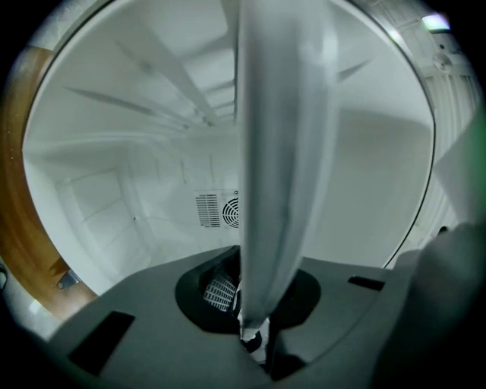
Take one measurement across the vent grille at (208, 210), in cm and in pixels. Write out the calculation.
Physical size ≈ 4.7 cm
Edge pixels: (198, 212), (218, 210)
Size in the image = √((218 - 198)² + (212 - 210)²) = 20 px
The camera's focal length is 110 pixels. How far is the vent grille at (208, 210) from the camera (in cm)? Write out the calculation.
Distance from the camera = focal length × physical size / size in the image = 110 × 4.7 / 20 = 25.9 cm
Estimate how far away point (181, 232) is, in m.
0.27
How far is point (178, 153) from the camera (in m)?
0.20
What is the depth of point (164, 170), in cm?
20.8
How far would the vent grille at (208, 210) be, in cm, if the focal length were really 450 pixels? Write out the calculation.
Distance from the camera = focal length × physical size / size in the image = 450 × 4.7 / 20 = 105.8 cm
